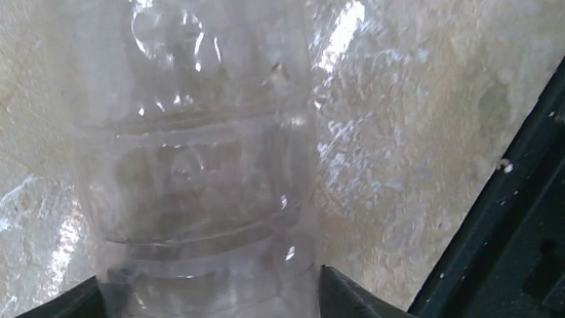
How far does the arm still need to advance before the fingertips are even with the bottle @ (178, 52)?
about 1.6 inches

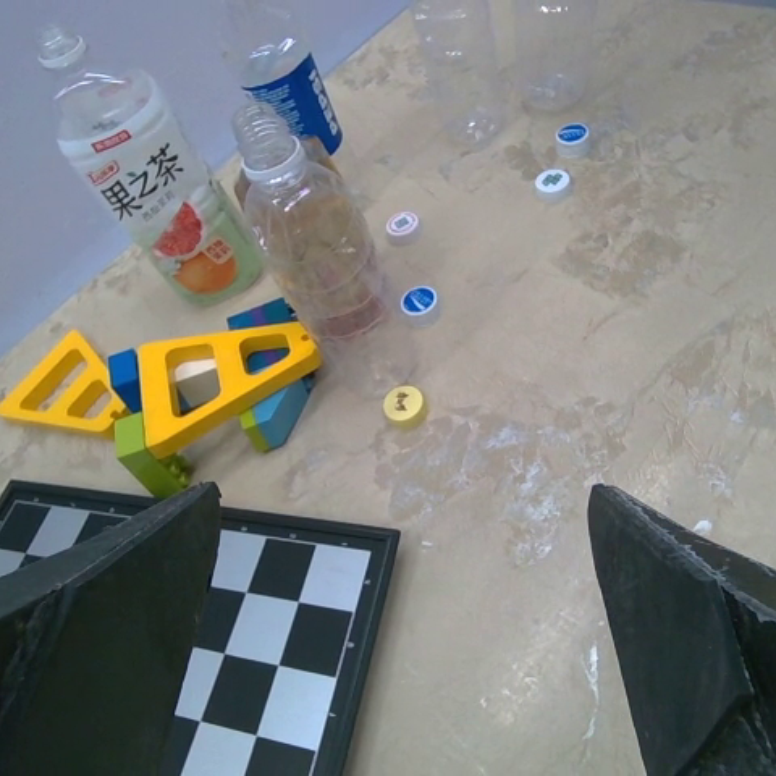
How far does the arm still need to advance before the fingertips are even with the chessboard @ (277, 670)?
about 1.4 inches

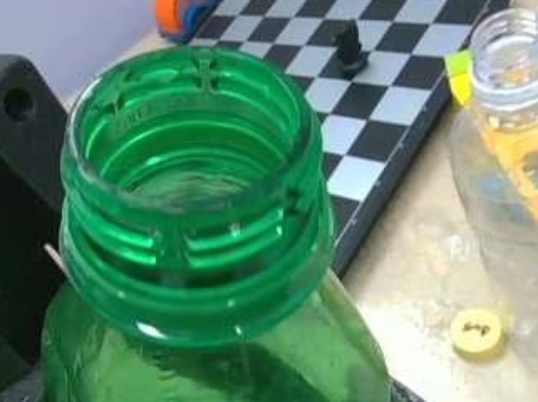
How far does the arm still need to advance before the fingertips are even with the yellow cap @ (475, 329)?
about 6.1 inches

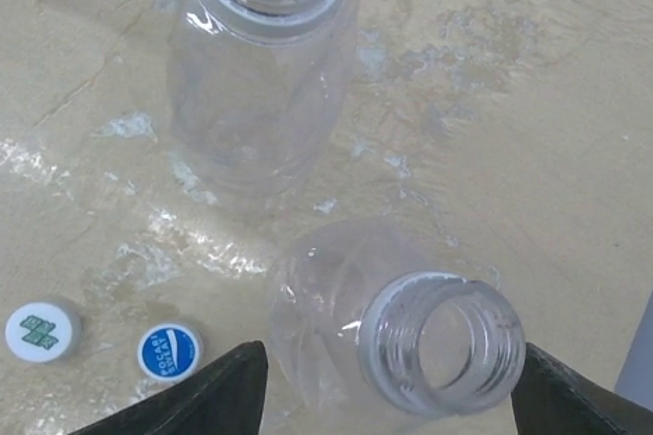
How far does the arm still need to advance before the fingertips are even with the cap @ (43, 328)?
about 2.7 inches

